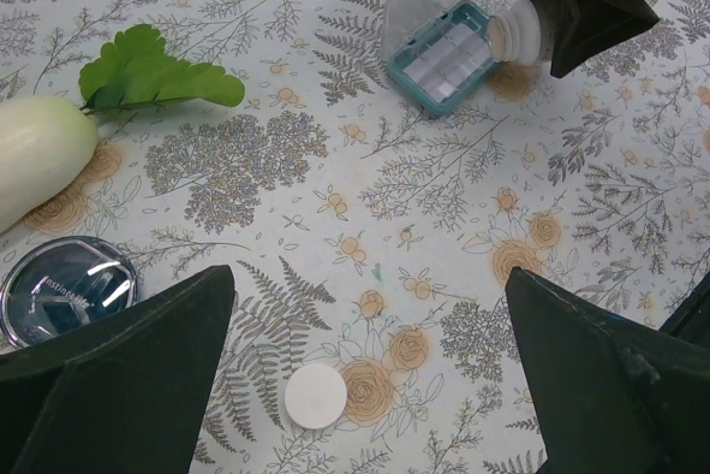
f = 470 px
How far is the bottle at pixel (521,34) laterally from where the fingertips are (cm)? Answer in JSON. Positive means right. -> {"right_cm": 10.9}
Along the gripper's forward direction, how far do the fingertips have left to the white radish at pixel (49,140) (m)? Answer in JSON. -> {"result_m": 0.133}
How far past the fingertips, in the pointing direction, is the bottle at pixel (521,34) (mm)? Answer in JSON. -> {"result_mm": 249}
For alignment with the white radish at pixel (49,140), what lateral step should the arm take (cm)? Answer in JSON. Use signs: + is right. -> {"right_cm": -19.4}
